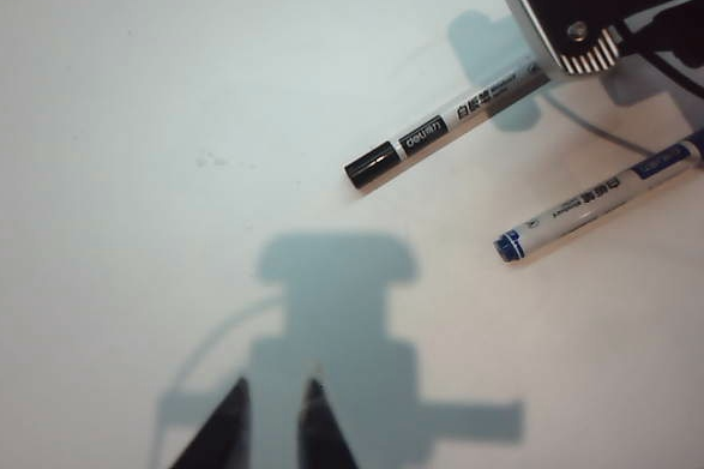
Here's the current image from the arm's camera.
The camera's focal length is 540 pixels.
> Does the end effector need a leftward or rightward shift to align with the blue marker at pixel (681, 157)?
Right.
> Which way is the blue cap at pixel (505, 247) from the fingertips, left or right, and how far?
Right: 4.0 inches.
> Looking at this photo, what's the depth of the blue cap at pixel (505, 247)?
Around 11.6 inches.
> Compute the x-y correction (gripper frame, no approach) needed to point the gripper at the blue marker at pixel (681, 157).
Right: 7.5 inches / down: 1.9 inches.
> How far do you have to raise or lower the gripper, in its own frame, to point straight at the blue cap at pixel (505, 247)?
Down: 3.7 inches.
